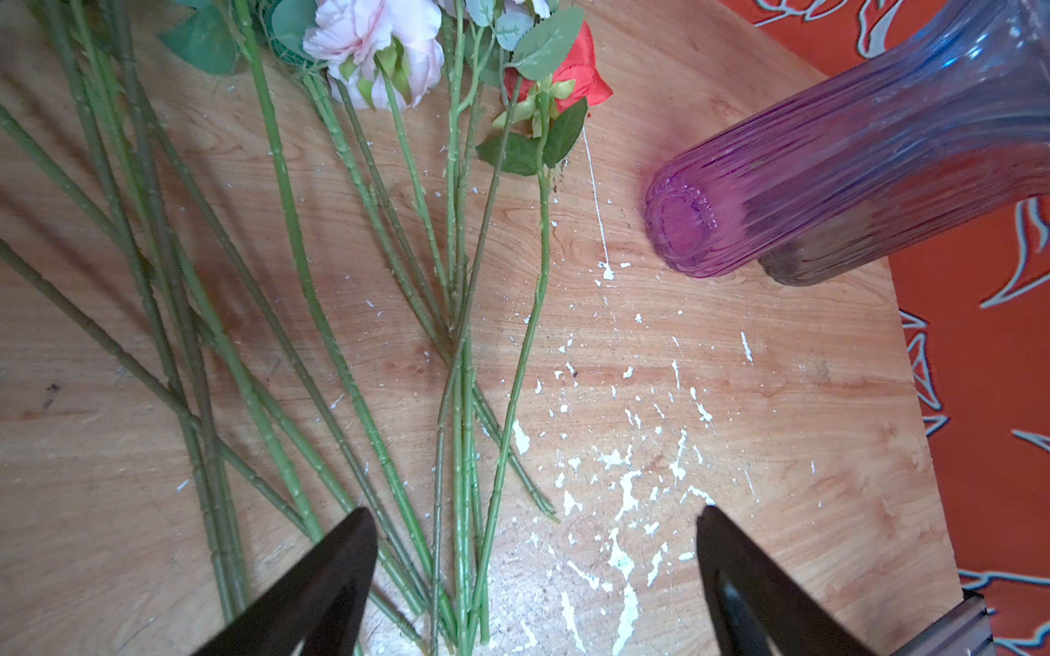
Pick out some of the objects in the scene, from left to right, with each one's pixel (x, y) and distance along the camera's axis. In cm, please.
- pink artificial flower: [348, 35]; 18.7 cm
- red artificial rose: [579, 65]; 25.9 cm

